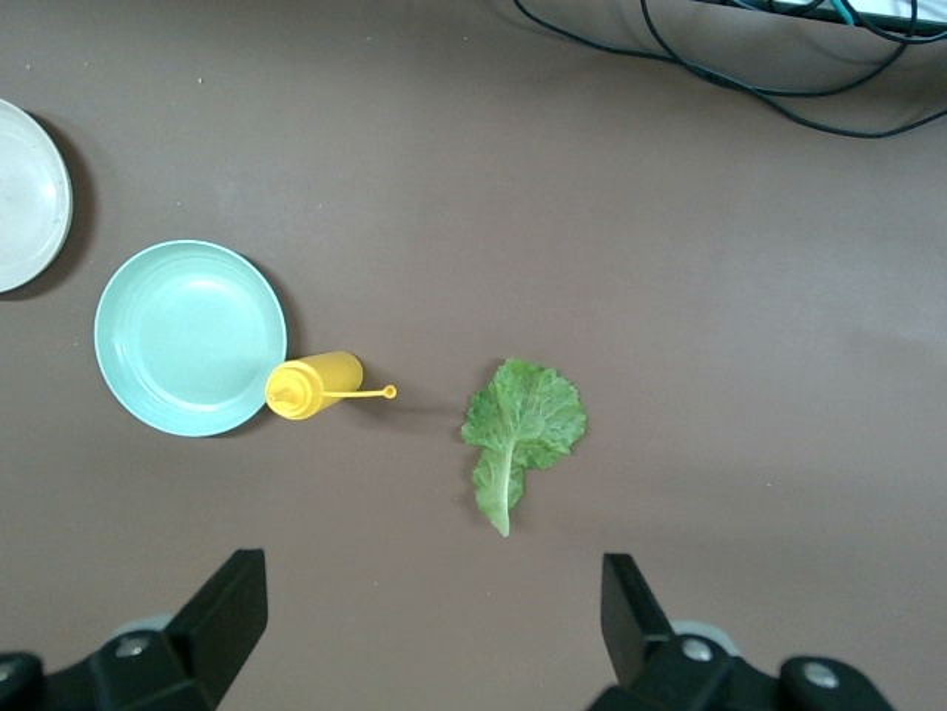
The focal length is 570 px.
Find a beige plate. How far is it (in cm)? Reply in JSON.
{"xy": [22, 194], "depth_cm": 57.6}
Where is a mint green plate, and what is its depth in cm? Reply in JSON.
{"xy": [188, 339], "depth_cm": 59.2}
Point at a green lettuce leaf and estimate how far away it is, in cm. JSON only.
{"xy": [521, 422], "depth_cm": 57.7}
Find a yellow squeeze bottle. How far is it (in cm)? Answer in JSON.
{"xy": [315, 384], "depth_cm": 45.4}
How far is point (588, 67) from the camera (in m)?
0.566
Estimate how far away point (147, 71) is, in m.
0.580
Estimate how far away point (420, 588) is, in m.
0.615
